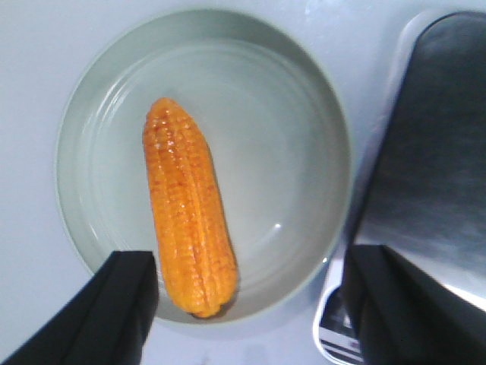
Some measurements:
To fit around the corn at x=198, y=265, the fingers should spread 4.2 centimetres.
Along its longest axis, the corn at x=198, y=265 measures 13.2 centimetres.
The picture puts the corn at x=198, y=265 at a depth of 21.5 centimetres.
